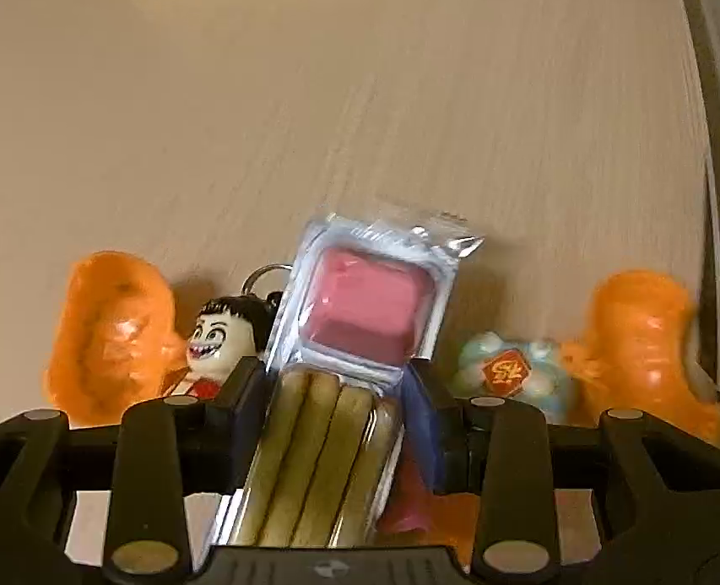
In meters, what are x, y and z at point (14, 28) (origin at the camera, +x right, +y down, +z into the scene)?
(-0.226, -0.168, 0.339)

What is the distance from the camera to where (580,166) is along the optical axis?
240mm

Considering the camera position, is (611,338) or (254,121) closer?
(611,338)

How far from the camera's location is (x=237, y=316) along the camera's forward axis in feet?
0.606

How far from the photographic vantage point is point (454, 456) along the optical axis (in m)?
0.094

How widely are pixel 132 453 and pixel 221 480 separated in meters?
0.019

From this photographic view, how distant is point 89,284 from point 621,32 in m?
0.274

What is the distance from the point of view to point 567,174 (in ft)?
0.783

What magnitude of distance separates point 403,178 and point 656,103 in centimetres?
12.7

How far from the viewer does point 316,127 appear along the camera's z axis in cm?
26.0

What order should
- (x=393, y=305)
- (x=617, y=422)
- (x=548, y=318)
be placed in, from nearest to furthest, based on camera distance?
(x=617, y=422) → (x=393, y=305) → (x=548, y=318)

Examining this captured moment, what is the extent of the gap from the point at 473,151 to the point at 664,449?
0.186 meters

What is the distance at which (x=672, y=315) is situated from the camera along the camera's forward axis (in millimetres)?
174

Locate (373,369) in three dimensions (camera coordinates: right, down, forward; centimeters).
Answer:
(0.3, 1.6, 13.1)

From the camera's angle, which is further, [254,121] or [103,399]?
[254,121]

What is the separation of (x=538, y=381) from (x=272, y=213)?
12.0 centimetres

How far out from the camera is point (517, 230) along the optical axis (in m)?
0.227

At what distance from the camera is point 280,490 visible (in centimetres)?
12.5

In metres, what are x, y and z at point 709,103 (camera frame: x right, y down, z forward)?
(0.162, -0.081, 0.247)

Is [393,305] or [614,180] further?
[614,180]

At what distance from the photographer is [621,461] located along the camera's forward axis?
75 millimetres

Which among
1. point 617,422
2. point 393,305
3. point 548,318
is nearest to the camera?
point 617,422

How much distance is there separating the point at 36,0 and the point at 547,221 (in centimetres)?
35.8
